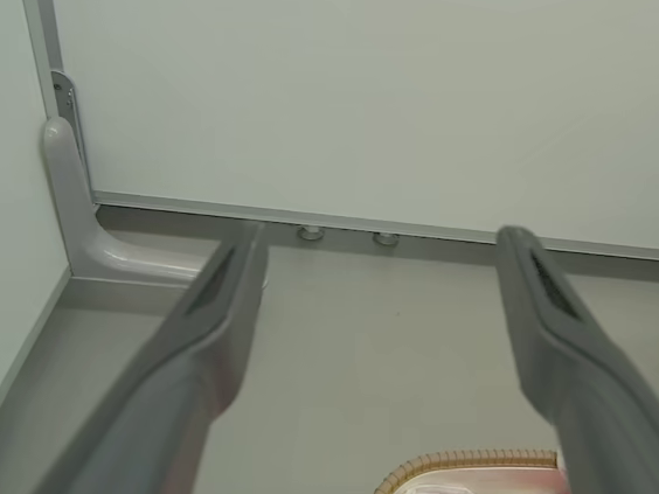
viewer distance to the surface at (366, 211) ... 748 mm
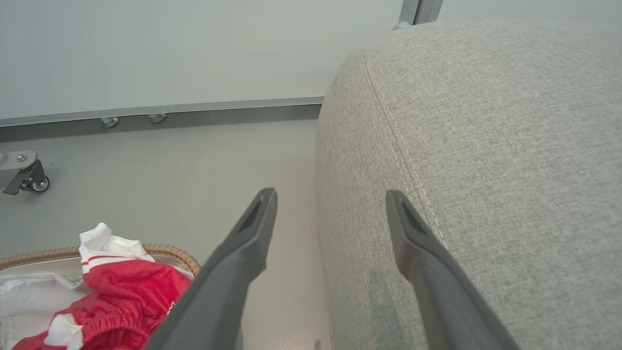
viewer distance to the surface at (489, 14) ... 518 mm
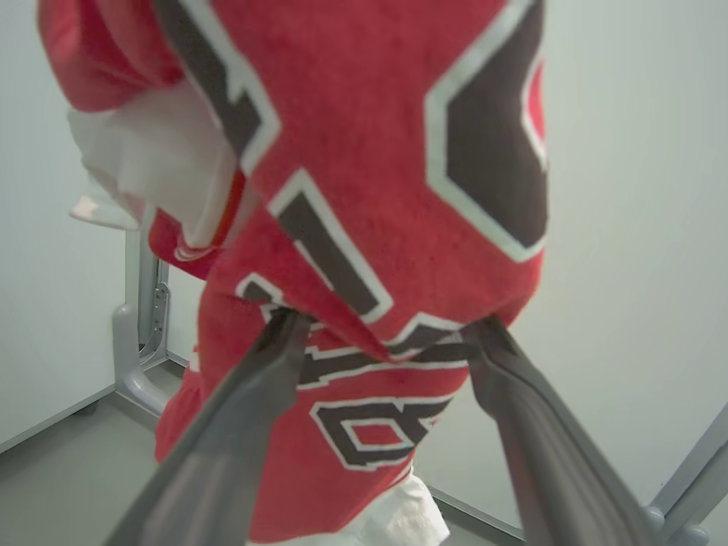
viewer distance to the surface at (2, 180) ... 437 mm
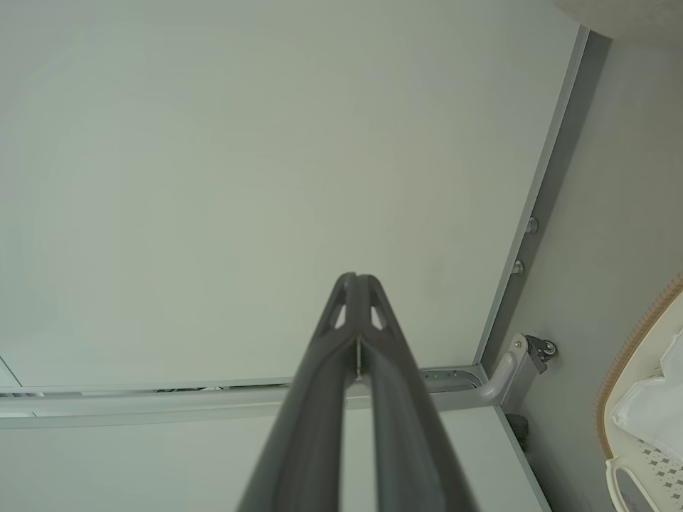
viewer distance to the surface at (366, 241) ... 710 mm
